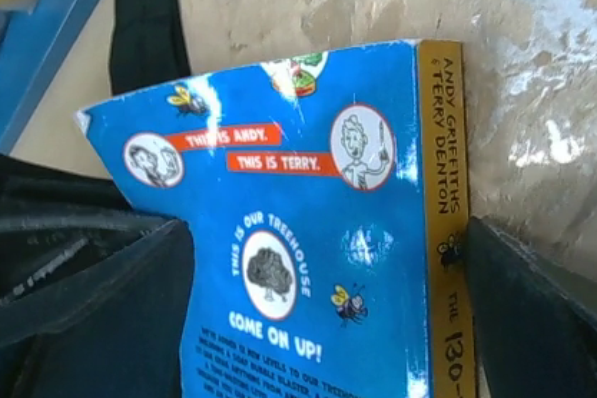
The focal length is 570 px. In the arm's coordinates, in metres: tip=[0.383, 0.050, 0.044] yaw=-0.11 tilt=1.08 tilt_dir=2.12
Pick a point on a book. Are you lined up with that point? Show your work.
Book: pixel (319, 285)
Spot straight below the gripper: (349, 228)
Error right in the picture ≈ -0.013 m
Error up in the picture ≈ -0.020 m
Picture right, in the arm's axes = (cos(yaw), sin(yaw)) = (cos(-0.11), sin(-0.11)) = (0.994, -0.110)
Picture up, in the arm's axes = (-sin(yaw), cos(yaw)) = (0.110, 0.994)
Move = error right × picture right + error up × picture up = -0.013 × (0.994, -0.110) + (-0.020) × (0.110, 0.994) = (-0.015, -0.018) m
Target = tip + move = (0.383, 0.050) + (-0.015, -0.018) = (0.368, 0.032) m
Distance to move = √((-0.015)² + (-0.018)²) = 0.023 m
Lined up (within 0.02 m)? 0.023 ≥ 0.02, so no
